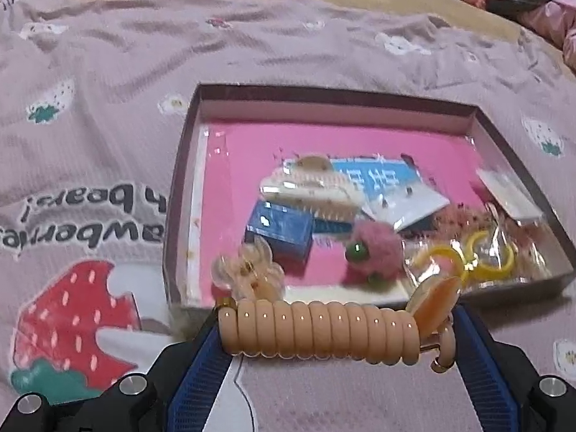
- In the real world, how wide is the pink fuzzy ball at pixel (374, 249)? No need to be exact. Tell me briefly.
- Just about 37 mm.
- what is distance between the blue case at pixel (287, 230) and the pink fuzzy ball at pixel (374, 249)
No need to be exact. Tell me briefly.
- Looks like 57 mm.
